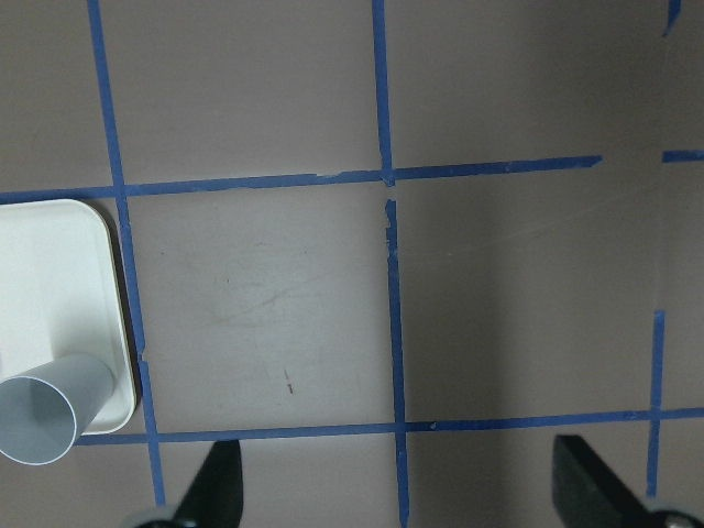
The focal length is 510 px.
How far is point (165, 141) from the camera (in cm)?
44.8
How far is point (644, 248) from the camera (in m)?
0.46
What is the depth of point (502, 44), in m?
0.43
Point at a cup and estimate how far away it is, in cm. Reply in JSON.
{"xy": [50, 402], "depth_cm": 46.2}
